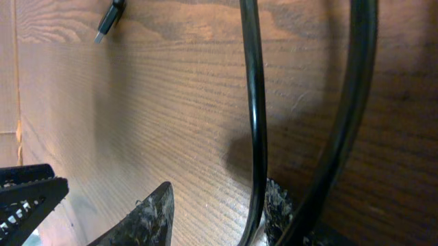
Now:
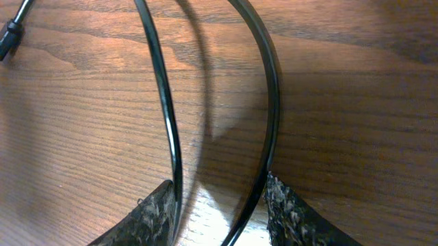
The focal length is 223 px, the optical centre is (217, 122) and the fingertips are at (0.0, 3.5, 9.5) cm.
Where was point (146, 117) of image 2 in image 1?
[230, 95]
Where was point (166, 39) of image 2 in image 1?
[265, 2]
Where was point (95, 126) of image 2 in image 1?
[176, 100]
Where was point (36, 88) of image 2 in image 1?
[128, 59]
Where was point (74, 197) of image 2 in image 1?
[152, 167]
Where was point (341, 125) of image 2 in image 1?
out of view
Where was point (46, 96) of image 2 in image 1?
[136, 67]
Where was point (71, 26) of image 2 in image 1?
out of view
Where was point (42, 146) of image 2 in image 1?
[129, 114]
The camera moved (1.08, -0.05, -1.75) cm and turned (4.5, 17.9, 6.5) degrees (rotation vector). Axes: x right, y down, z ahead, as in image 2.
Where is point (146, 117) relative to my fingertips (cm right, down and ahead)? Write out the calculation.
Same point in image 1: (230, 95)
Lens distortion: small
Without the rotation = (230, 95) rotated by (-4.5, -17.9, -6.5) degrees = (157, 115)
Disparity in x = 157 - 146 = 11 px
Pixels from centre = 157 - 217 = -60 px
Depth = (focal length * move right - pixels from centre * move ahead) / disparity = (223 * 1.08 - (-60) * (-1.75)) / 11 = (240.84 - 105) / 11 = 135.84 / 11 = 12.3 cm
Right of the camera = (x - centre x) * depth / focal length = (146 - 217) * 12.3 / 223 = -3.9 cm
Down from the camera = (y - centre y) * depth / focal length = (117 - 122) * 12.3 / 223 = -0.3 cm
From the fingertips = (right, down, depth) - fingertips = (-3.9, -0.3, 12.3) - (0.0, 3.5, 9.5) = (-3.9, -3.8, 2.8) cm
Is that point where the fingertips would close? no
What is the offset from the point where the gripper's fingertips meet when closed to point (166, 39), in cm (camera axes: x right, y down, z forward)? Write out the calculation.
Same point in image 1: (265, 2)
Lens distortion: small
Without the rotation = (265, 2) rotated by (-4.5, -17.9, -6.5) degrees = (182, 24)
Disparity in x = 182 - 166 = 16 px
Pixels from centre = 182 - 217 = -35 px
Depth = (focal length * move right - pixels from centre * move ahead) / disparity = (223 * 1.08 - (-35) * (-1.75)) / 16 = (240.84 - 61.25) / 16 = 179.59 / 16 = 11.2 cm
Right of the camera = (x - centre x) * depth / focal length = (166 - 217) * 11.2 / 223 = -2.6 cm
Down from the camera = (y - centre y) * depth / focal length = (39 - 122) * 11.2 / 223 = -4.2 cm
From the fingertips = (right, down, depth) - fingertips = (-2.6, -4.2, 11.2) - (0.0, 3.5, 9.5) = (-2.6, -7.7, 1.7) cm
Is that point where the fingertips would close? no
